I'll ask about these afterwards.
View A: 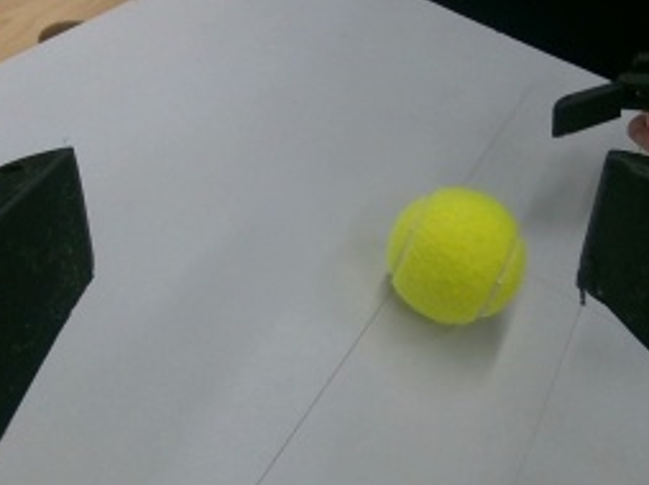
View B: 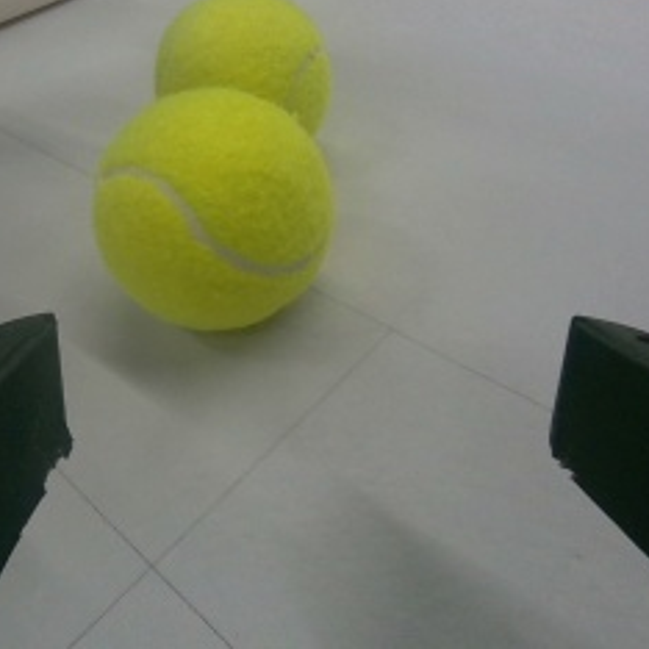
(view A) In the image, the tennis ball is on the right.
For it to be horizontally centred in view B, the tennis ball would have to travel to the right.
